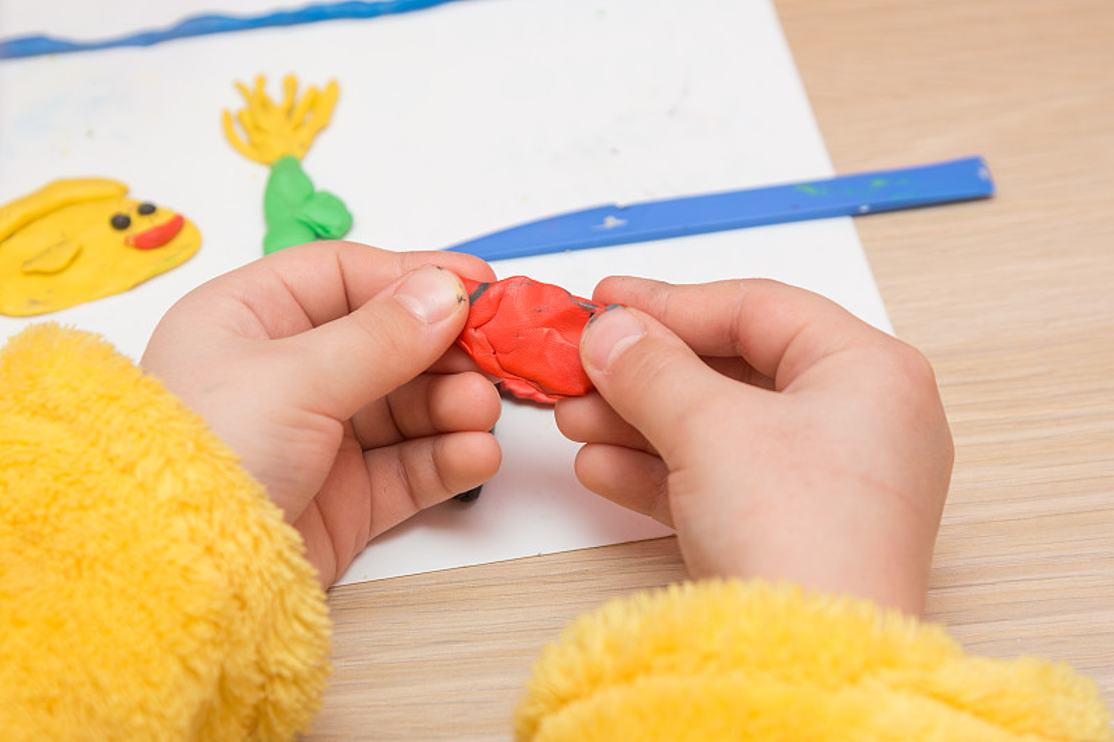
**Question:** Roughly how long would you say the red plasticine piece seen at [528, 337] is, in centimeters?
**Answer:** 3.2

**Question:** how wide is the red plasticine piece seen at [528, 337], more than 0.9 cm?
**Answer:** yes

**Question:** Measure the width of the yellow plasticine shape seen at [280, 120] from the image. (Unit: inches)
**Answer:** 1.2

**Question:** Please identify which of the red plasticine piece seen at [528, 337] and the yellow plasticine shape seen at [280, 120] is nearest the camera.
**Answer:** red plasticine piece

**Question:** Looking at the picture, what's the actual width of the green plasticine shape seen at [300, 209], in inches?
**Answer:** 0.8

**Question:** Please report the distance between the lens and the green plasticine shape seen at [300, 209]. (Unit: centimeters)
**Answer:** 29.4

